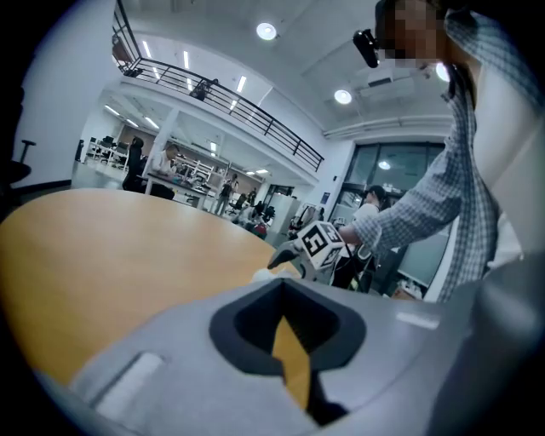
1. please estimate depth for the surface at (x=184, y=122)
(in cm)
Close to 255.5cm.
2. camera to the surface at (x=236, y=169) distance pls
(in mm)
Approximately 4958mm.
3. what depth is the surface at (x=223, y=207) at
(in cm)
Somewhere near 348.7cm.
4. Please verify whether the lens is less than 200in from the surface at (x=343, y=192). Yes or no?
Yes
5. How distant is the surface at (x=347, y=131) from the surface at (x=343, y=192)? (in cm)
~191.7cm
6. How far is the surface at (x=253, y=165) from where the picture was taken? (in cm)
Roughly 442.9cm.
